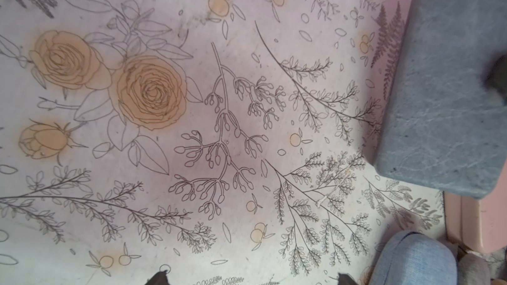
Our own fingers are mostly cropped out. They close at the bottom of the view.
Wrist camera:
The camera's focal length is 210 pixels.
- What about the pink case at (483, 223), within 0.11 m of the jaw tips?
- no
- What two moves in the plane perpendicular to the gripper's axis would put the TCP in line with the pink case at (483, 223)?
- right: 0.202 m; down: 0.044 m
